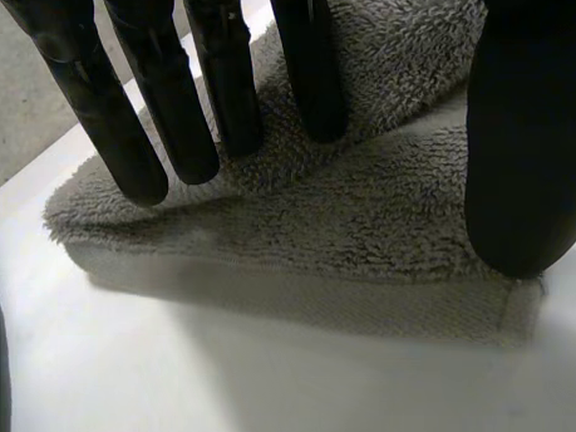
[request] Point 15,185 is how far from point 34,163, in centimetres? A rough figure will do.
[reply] They're about 4 centimetres apart.
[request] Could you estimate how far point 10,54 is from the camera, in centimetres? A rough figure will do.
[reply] Around 52 centimetres.
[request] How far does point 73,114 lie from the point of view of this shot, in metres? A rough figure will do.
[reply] Maybe 0.56 metres.
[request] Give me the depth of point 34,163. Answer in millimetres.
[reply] Its depth is about 536 millimetres.
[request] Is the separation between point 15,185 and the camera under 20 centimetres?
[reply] no
